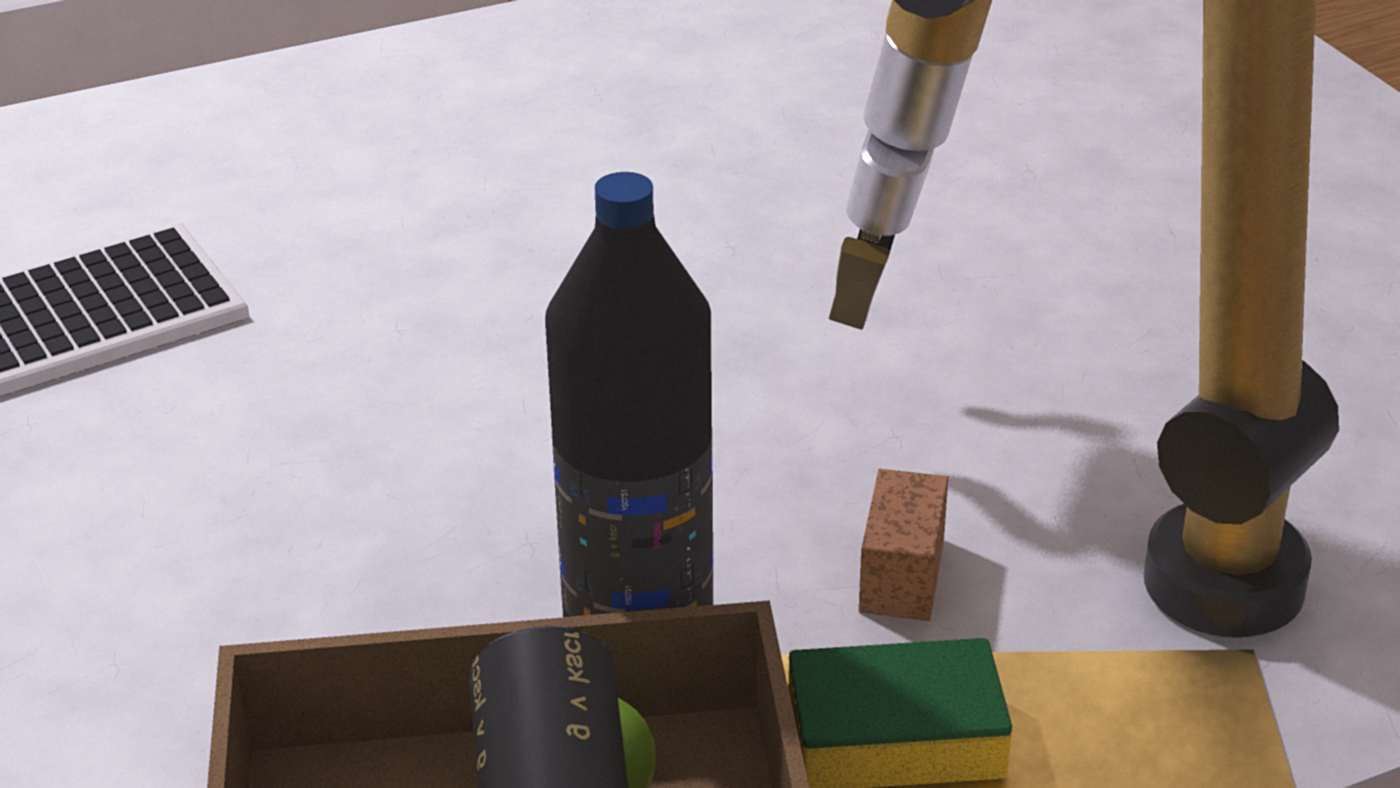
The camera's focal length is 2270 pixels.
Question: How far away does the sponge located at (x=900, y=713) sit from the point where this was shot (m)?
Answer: 1.23

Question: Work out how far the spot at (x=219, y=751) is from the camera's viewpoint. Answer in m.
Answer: 1.16

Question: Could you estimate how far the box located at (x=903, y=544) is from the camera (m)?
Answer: 1.33

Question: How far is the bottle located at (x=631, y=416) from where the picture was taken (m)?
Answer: 1.18

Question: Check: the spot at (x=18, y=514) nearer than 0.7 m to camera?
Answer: No.

